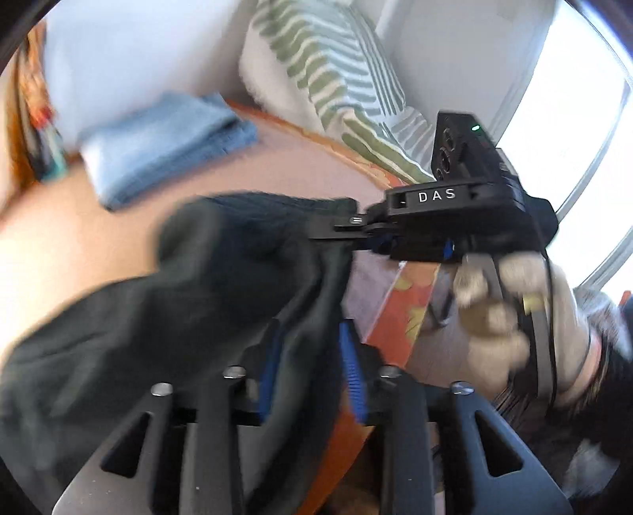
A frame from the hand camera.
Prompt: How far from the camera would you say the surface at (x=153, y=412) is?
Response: about 53 mm

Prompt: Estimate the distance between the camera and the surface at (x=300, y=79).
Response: about 445 mm

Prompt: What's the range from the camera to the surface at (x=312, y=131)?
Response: about 458 mm

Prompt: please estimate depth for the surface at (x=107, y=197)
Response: about 200 mm

